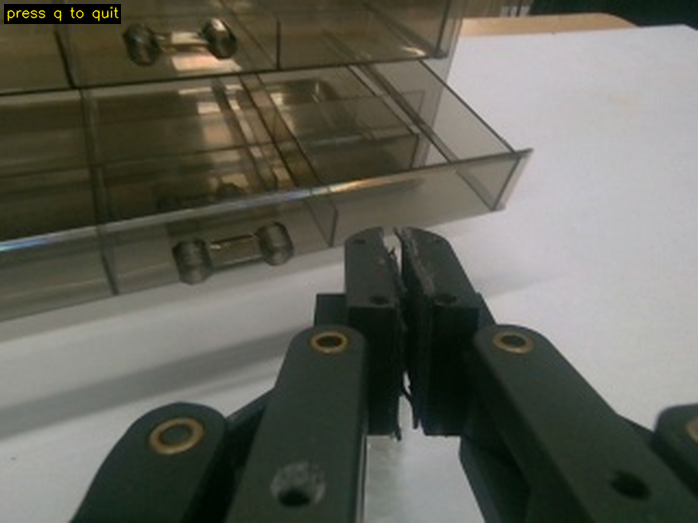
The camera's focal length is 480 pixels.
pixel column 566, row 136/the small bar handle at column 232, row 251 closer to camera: the small bar handle at column 232, row 251
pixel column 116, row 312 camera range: 0.179 m
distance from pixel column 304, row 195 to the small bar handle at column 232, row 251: 0.028 m
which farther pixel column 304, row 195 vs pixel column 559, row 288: pixel column 559, row 288
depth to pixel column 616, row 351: 0.194 m
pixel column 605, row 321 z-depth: 0.205 m
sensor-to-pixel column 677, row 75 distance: 0.434 m
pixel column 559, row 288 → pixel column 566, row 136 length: 0.155 m
